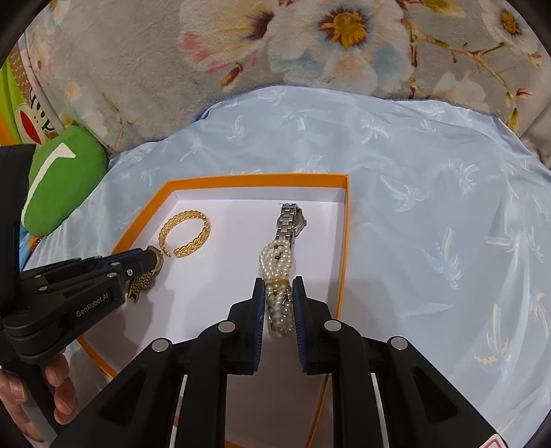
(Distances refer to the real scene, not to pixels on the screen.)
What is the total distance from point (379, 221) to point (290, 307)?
4.25 inches

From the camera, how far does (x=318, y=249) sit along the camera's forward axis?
16.5 centimetres

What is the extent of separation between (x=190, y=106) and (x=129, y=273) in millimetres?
347

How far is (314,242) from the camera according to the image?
17.0 cm

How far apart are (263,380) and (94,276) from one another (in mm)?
119

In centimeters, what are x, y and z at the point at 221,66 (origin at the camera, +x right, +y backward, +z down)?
(-8.9, -28.2, -26.0)

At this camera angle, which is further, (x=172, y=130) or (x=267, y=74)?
(x=172, y=130)

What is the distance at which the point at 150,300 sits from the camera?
0.161 meters

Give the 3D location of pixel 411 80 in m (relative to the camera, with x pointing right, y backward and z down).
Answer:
(0.216, -0.239, -0.232)

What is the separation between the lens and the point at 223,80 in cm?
30.7

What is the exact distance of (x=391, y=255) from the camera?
14.7 cm

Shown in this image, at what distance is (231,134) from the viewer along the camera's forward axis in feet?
0.947

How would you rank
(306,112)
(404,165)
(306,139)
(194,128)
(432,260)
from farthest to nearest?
(194,128) > (306,112) > (306,139) > (404,165) > (432,260)

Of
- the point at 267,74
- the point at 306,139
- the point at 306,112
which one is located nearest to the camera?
the point at 306,139

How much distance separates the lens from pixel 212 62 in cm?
27.6

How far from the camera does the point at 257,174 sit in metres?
0.202

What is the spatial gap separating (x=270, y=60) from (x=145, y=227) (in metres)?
0.297

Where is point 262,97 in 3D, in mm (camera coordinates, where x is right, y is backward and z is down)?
(-21, -304, -201)

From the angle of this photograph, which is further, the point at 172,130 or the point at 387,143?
the point at 172,130

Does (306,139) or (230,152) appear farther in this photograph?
(230,152)

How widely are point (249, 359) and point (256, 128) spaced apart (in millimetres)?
273

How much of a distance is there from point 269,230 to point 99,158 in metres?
0.546

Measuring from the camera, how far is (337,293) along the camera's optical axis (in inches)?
5.06
